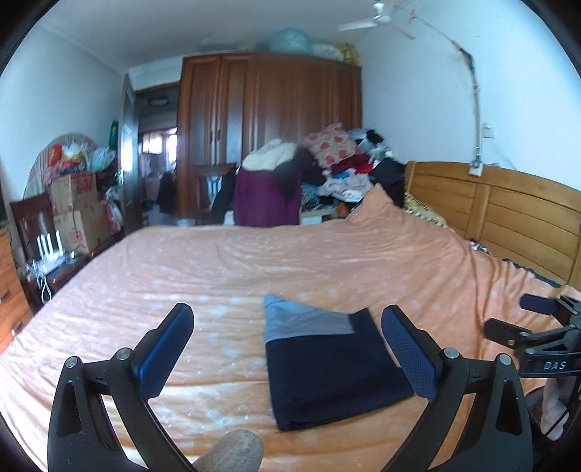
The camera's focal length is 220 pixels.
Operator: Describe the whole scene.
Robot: A bedroom is seen from above a bed with a peach-coloured cover and a folded dark cloth lying on it, with a wooden headboard to the right. Behind the bed, a pile of clothes sits in front of a tall brown wardrobe, next to an open doorway. Another black gripper reaches in from the right, and boxes and other items are stacked on the left.
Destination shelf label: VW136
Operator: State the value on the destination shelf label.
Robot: VW136
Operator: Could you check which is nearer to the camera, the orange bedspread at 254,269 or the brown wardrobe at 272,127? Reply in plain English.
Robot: the orange bedspread
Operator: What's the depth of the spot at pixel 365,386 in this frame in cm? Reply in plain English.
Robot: It's roughly 34.0 centimeters from the lens.
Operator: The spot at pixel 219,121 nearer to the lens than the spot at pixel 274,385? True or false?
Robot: false
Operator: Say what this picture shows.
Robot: A robot gripper is open above a bed where a folded dark navy and grey-blue cloth lies on a peach-coloured sheet.
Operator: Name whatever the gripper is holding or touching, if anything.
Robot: Nothing, the gripper is empty.
